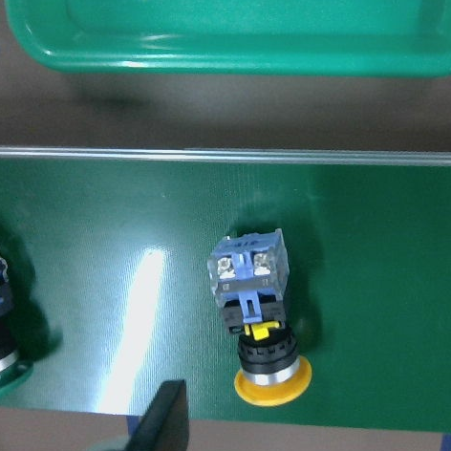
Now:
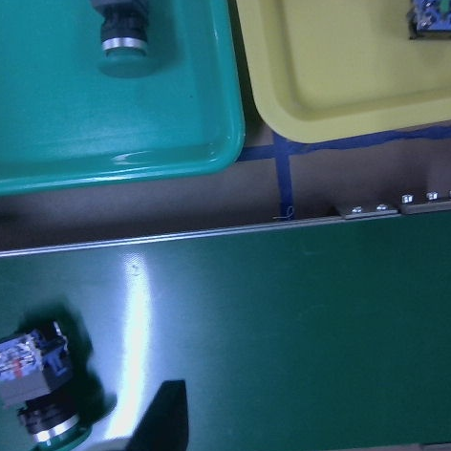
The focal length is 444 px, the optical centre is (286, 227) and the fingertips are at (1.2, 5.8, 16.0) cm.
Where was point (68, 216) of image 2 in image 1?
[221, 111]
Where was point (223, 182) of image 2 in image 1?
[428, 90]
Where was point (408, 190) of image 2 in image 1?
out of view
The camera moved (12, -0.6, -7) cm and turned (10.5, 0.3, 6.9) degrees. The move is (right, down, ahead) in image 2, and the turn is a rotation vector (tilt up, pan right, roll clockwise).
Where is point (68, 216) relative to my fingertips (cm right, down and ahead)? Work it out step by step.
In image 1: (221, 111)
Lens distortion: small
Without the rotation = (221, 111) rotated by (-10.5, -0.3, -6.9) degrees = (212, 203)
Shift in x = 212 - 68 = 144 px
Pixels from centre = 212 - 286 = -74 px
Depth = (focal length × move right - pixels from centre × move ahead) / shift = (444 × 12 - (-74) × (-7)) / 144 = (5328 - 518) / 144 = 4810 / 144 = 33.4 cm
Right of the camera = (x - centre x) × depth / focal length = (68 - 286) × 33.4 / 444 = -16.4 cm
Down from the camera = (y - centre y) × depth / focal length = (216 - 227) × 33.4 / 444 = -0.8 cm
Offset = (right, down, depth) - fingertips = (-16.4, -0.8, 33.4) - (1.2, 5.8, 16.0) = (-17.6, -6.6, 17.4) cm
Between the fingers? no
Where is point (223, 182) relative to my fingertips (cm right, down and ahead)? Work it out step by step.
In image 1: (428, 90)
Lens distortion: small
Without the rotation = (428, 90) rotated by (-10.5, -0.3, -6.9) degrees = (408, 160)
Shift in x = 408 - 223 = 185 px
Pixels from centre = 408 - 286 = 122 px
Depth = (focal length × move right - pixels from centre × move ahead) / shift = (444 × 12 - 122 × (-7)) / 185 = (5328 - (-854)) / 185 = 6182 / 185 = 33.4 cm
Right of the camera = (x - centre x) × depth / focal length = (223 - 286) × 33.4 / 444 = -4.7 cm
Down from the camera = (y - centre y) × depth / focal length = (182 - 227) × 33.4 / 444 = -3.4 cm
Offset = (right, down, depth) - fingertips = (-4.7, -3.4, 33.4) - (1.2, 5.8, 16.0) = (-5.9, -9.2, 17.4) cm
Between the fingers? no
